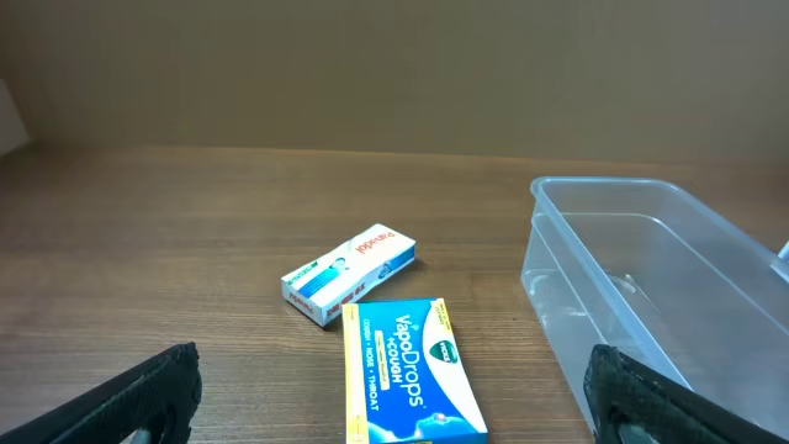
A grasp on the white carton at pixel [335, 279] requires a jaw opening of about 2 in.
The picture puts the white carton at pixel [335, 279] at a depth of 13 in.
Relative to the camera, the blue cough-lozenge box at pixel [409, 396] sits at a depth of 9 in.
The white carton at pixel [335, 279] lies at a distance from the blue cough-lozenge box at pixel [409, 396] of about 5 in.
